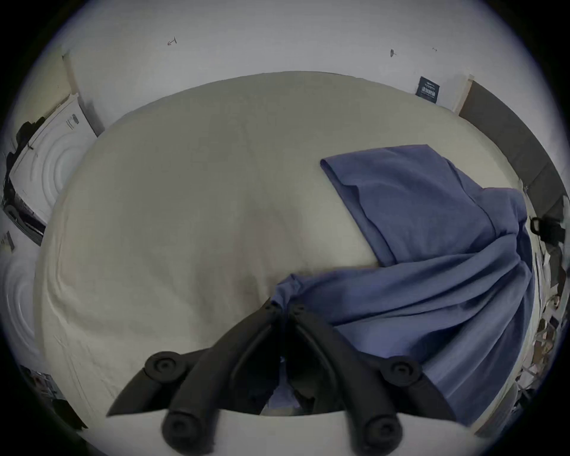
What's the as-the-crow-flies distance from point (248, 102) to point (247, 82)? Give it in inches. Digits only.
9.5

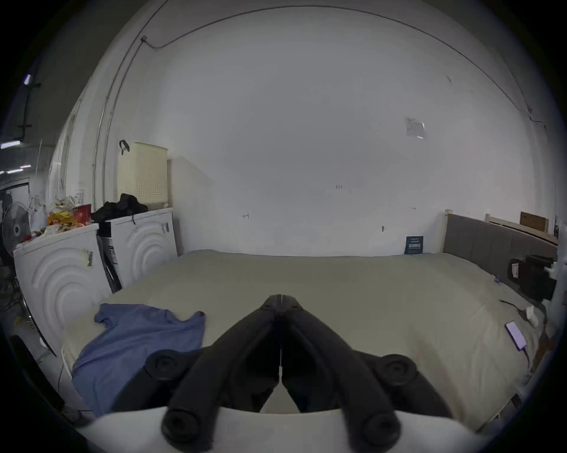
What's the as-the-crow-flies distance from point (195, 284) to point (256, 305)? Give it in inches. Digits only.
13.5

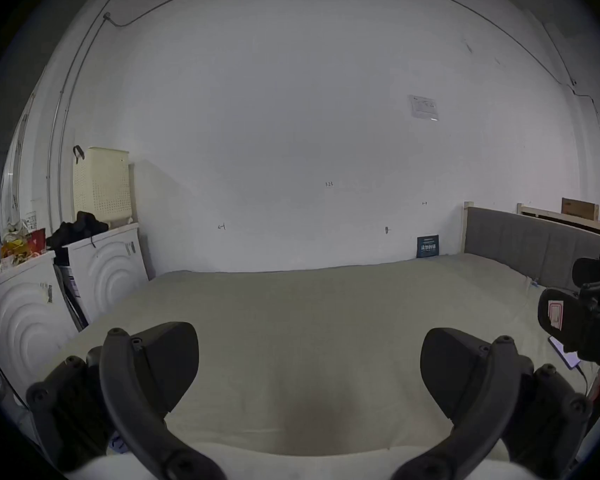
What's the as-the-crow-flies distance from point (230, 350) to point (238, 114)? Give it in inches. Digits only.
45.9

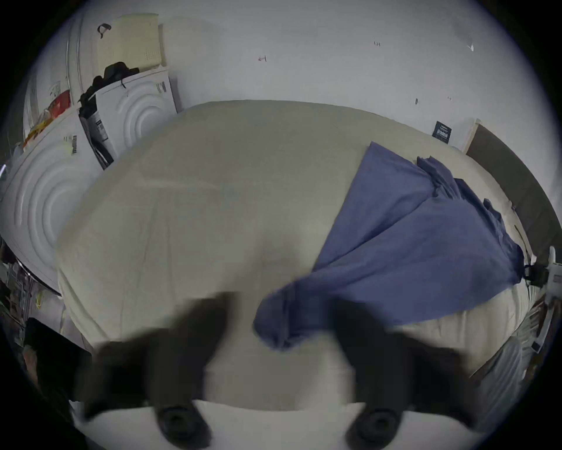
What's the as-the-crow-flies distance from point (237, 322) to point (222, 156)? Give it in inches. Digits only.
12.3

